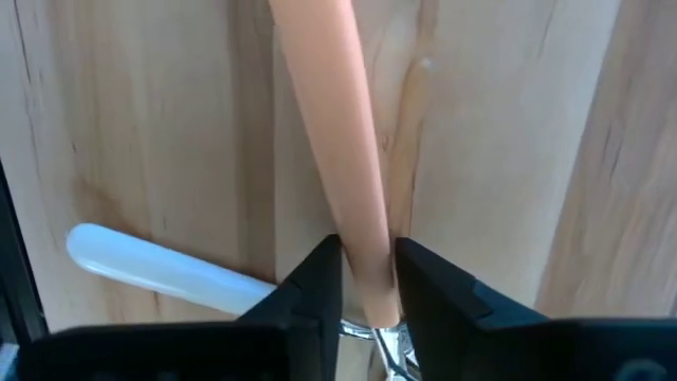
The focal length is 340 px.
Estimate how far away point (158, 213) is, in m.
0.11
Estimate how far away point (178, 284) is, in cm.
11.3
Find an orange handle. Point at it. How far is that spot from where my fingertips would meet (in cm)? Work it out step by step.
Where the fingertips would meet: at (377, 249), depth ≈ 10.9 cm
Orange handle: at (339, 139), depth ≈ 8.6 cm
Ahead = object depth − fingertip depth = 8.6 − 10.9 = -2.3 cm
Right of the fingertips ≈ -1.2 cm
Down from the fingertips ≈ -3.1 cm
Straight-line distance = √(ahead² + right² + down²) = √((-2.3)² + (-1.2)² + (-3.1)²) = 4.0 cm
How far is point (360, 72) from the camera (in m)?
0.08
